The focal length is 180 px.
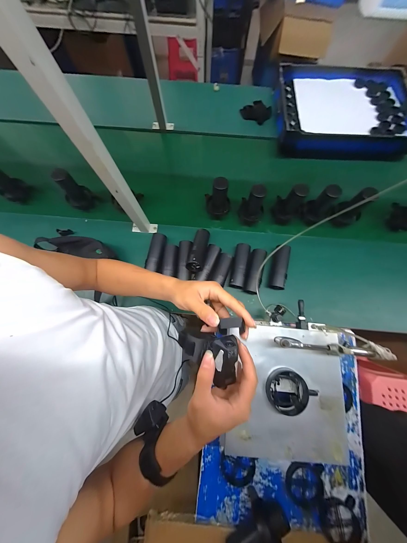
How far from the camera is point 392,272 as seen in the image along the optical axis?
703 millimetres

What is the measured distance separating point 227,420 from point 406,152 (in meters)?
1.37

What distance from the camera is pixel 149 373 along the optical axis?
1.070 feet

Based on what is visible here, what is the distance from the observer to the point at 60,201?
77.6 centimetres

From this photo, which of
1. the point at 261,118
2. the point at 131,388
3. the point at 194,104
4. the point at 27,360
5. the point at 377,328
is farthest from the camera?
the point at 194,104

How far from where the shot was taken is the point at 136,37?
1.14 metres

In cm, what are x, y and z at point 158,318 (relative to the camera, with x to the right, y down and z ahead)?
(-12.6, 13.2, 48.7)

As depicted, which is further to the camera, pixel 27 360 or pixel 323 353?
pixel 323 353

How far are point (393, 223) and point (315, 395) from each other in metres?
0.78

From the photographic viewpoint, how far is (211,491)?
53.3cm

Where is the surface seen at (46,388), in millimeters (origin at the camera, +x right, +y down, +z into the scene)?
(-155, 116, 174)

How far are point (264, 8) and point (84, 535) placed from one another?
3.08 m

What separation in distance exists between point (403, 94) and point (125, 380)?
166.9 cm

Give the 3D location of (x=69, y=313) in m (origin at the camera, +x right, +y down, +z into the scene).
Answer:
(-0.171, 0.054, 0.223)

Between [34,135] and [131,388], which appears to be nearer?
[131,388]

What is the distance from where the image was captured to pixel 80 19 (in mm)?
1085

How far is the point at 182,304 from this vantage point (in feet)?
0.89

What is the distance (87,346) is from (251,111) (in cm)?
118.6

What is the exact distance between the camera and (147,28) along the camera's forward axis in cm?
106.1

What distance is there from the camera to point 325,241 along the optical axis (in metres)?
0.73

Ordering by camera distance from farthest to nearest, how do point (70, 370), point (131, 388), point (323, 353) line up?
1. point (323, 353)
2. point (131, 388)
3. point (70, 370)

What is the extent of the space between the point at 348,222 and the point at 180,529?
133.0 centimetres

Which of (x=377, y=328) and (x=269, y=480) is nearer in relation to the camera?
(x=269, y=480)
